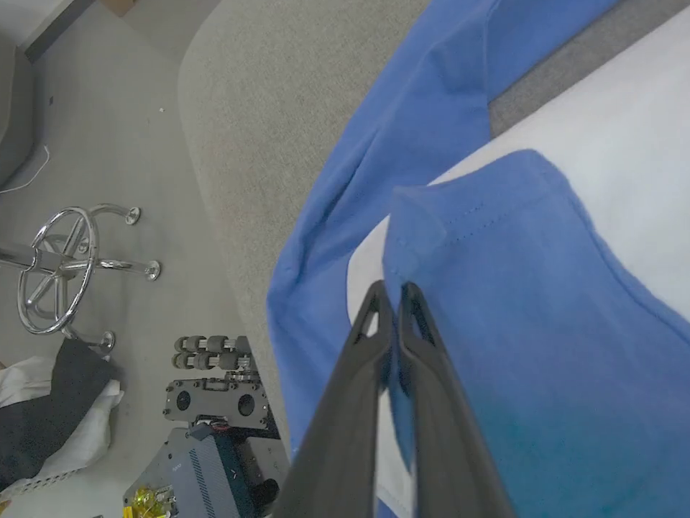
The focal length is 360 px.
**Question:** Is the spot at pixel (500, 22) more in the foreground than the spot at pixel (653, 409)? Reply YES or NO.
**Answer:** NO

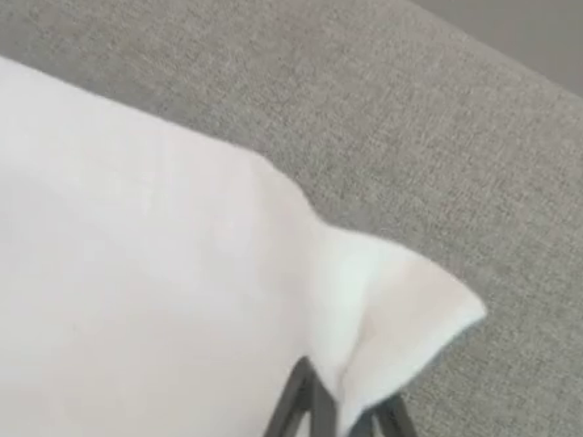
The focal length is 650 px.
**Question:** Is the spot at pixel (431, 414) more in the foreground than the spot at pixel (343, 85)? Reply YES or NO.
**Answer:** YES

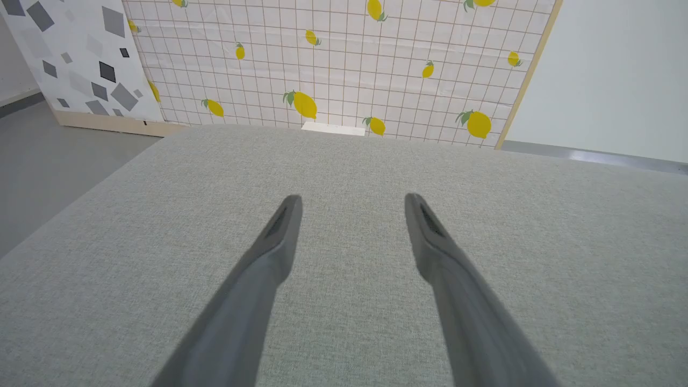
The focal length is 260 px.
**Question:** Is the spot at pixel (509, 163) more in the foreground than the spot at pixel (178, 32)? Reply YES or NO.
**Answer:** YES

